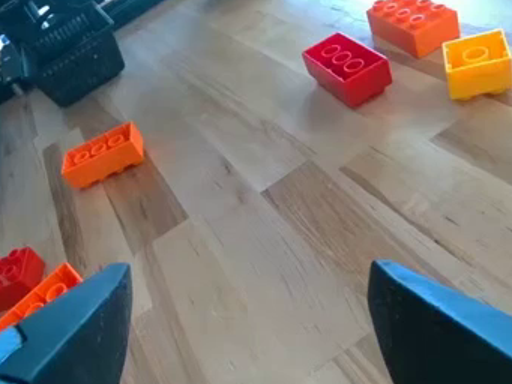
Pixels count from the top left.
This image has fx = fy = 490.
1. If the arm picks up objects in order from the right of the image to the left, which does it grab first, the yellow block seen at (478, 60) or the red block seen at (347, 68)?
the yellow block
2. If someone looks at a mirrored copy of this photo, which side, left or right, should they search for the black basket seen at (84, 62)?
right
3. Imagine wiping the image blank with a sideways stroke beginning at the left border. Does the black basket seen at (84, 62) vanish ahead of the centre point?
yes
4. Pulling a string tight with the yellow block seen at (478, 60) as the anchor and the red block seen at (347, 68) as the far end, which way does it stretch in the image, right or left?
left
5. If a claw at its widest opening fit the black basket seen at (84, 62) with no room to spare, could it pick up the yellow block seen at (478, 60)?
yes
